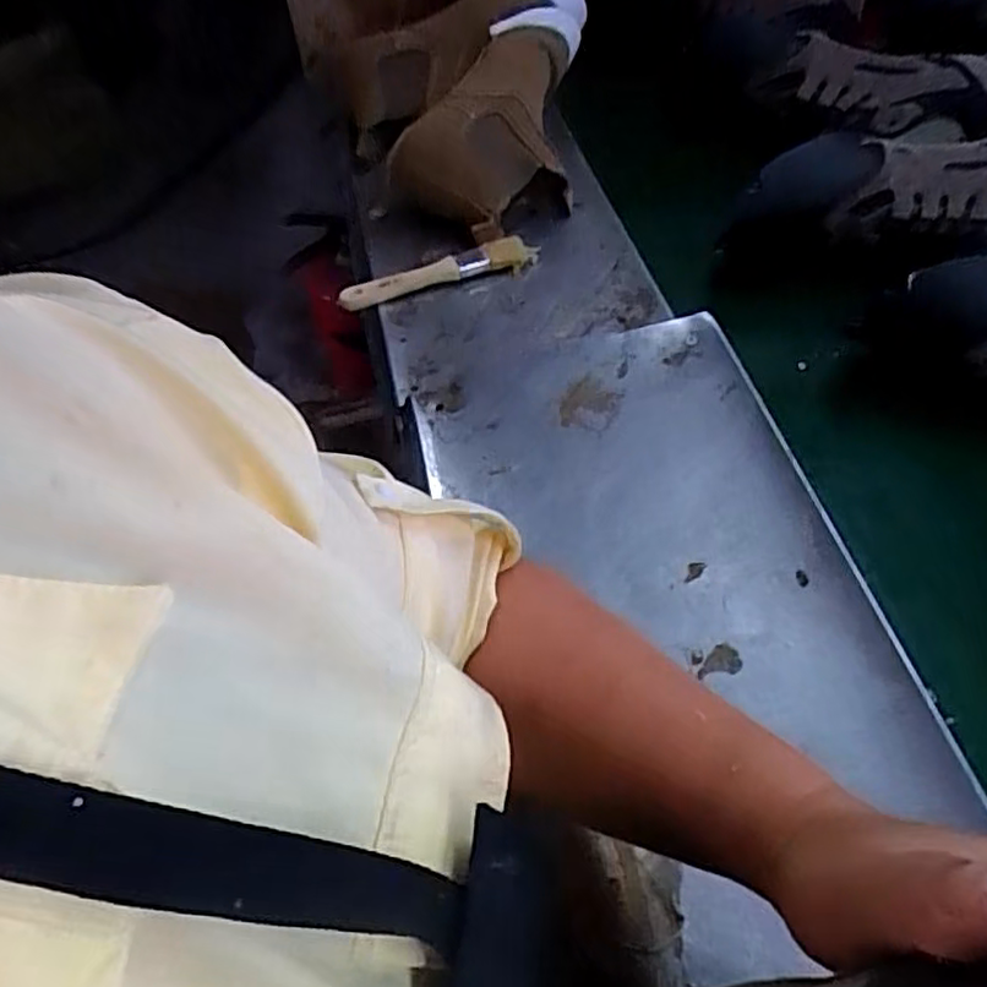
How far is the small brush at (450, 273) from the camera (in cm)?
67.0
